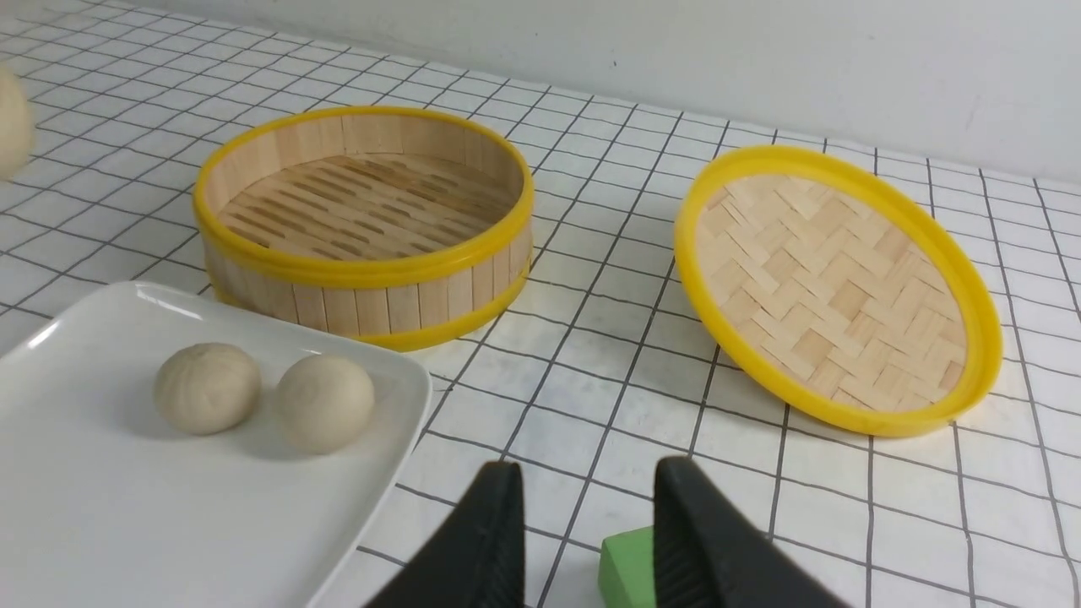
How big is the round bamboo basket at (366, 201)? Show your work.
Physical size: about 20.4 cm
Edge pixels: (197, 223), (530, 232)
Size in pixels = sqrt((530 - 197)^2 + (232 - 223)^2) = 333 px
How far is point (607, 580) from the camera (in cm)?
34.0
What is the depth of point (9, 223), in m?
0.565
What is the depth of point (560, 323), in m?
0.506
